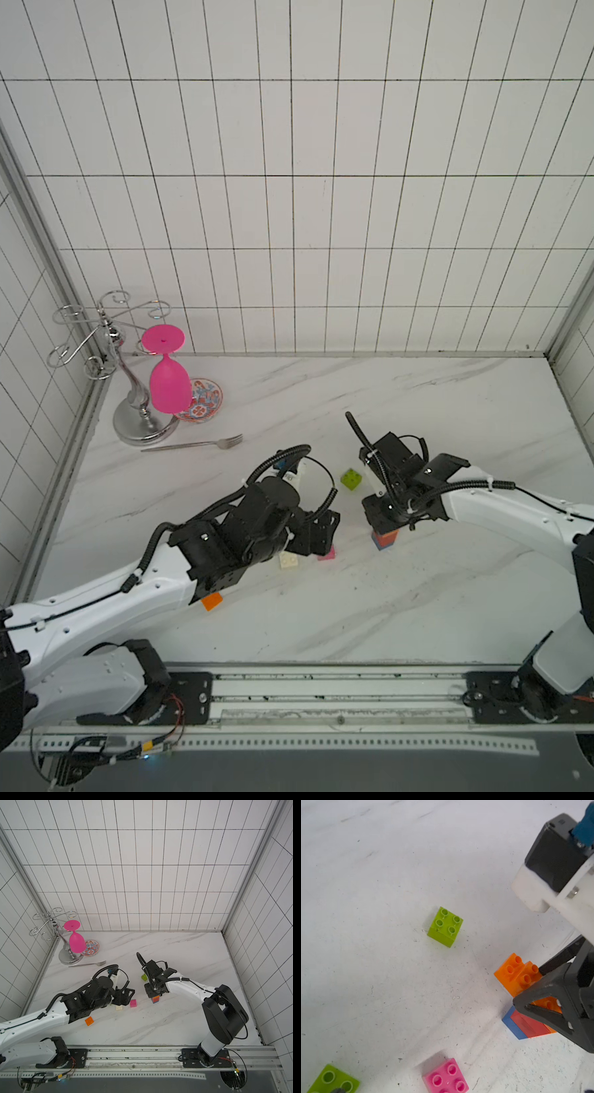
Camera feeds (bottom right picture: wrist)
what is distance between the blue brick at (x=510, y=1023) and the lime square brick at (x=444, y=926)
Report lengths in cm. 12.9 cm.
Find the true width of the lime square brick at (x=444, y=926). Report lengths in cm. 3.2 cm.
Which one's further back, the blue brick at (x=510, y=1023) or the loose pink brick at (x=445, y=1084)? The blue brick.
